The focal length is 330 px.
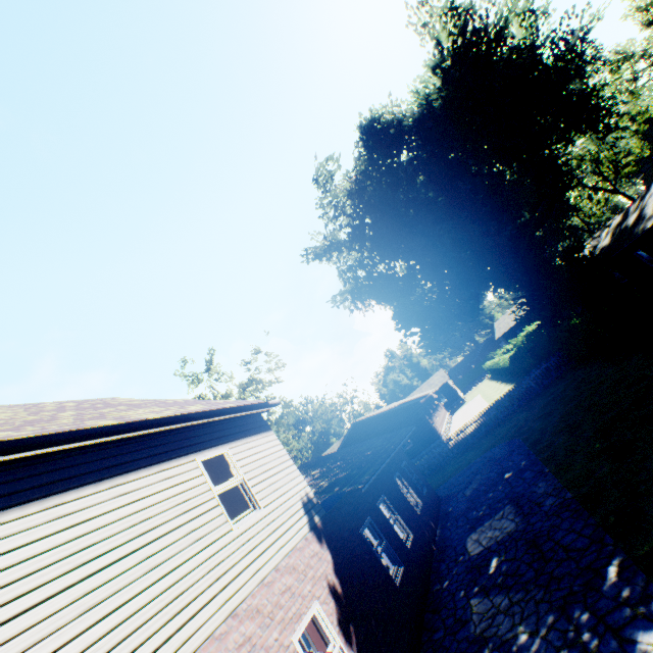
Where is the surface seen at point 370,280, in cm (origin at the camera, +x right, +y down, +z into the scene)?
(448, -469, 3297)

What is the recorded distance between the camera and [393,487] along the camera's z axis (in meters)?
13.1

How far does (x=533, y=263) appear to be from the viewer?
26.6 m

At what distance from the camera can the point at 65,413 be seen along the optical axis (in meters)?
7.34

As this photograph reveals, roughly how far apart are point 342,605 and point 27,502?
606 cm

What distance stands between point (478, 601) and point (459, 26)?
3238 centimetres

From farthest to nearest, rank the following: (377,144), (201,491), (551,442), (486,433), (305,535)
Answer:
1. (377,144)
2. (486,433)
3. (551,442)
4. (305,535)
5. (201,491)

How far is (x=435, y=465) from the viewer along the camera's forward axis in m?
23.2

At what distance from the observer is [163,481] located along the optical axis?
5777 millimetres

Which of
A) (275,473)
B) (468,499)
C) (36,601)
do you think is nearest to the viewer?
(36,601)

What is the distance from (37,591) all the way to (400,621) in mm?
7622

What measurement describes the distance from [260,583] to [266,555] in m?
0.53

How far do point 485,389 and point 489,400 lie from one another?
15.2 metres

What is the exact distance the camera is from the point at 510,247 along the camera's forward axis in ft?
98.3

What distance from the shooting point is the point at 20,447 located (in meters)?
4.17

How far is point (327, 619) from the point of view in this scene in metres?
6.23

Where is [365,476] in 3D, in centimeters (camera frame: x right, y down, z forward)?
(110, 423, 918)

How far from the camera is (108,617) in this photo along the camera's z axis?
3.94 metres

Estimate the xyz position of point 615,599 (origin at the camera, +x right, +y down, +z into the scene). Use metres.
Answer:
(4.60, 4.34, 5.19)

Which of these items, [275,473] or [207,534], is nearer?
[207,534]

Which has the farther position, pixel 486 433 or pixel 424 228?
pixel 424 228

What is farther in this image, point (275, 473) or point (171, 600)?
point (275, 473)

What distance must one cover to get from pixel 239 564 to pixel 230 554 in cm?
24
